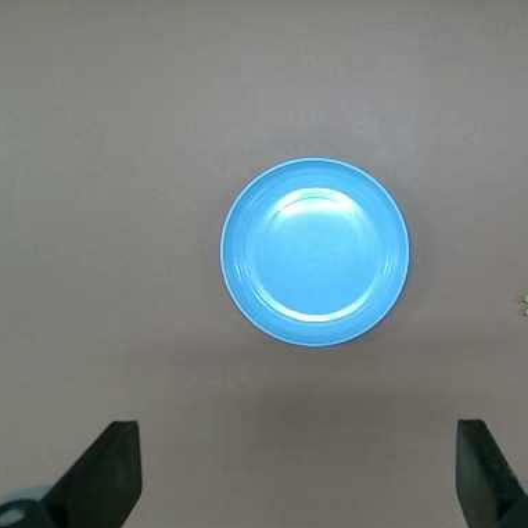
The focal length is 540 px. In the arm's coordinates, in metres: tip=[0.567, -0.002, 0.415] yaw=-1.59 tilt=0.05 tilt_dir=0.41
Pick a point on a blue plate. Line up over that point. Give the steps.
Blue plate: pixel (316, 243)
Going straight down, the gripper lands at: (333, 269)
Error right in the picture ≈ -0.018 m
Error up in the picture ≈ 0.028 m
Picture right, in the arm's axes = (cos(yaw), sin(yaw)) = (cos(-1.59), sin(-1.59)) = (-0.019, -1.000)
Picture up, in the arm's axes = (-sin(yaw), cos(yaw)) = (1.000, -0.019)
Move = error right × picture right + error up × picture up = -0.018 × (-0.019, -1.000) + 0.028 × (1.000, -0.019) = (0.028, 0.017) m
Goal = tip + move = (0.567, -0.002) + (0.028, 0.017) = (0.595, 0.015) m
Length of the move = √(0.028² + 0.017²) = 0.033 m
Lined up before the move (within 0.02 m)? 0.033 ≥ 0.02, so no
